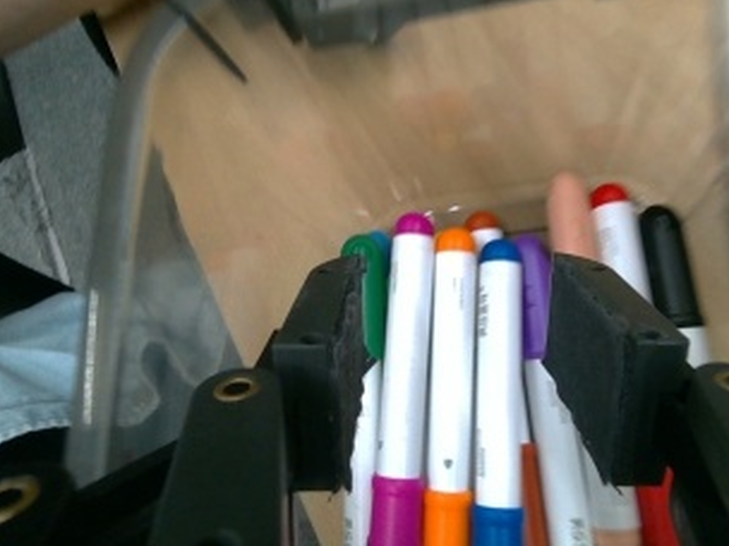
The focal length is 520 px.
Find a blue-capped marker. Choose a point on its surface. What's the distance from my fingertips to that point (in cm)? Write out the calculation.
Where the fingertips would meet: at (455, 288), depth ≈ 11.2 cm
Blue-capped marker: at (497, 523), depth ≈ 16.2 cm
Forward = object depth − fingertip depth = 16.2 − 11.2 = 5.0 cm
Right of the fingertips ≈ 1.7 cm
Down from the fingertips ≈ 7.6 cm
Distance = √(forward² + right² + down²) = √(5.0² + 1.7² + 7.6²) = 9.3 cm
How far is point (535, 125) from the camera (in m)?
0.229
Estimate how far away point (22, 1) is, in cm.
24.1
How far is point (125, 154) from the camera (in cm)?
11.4
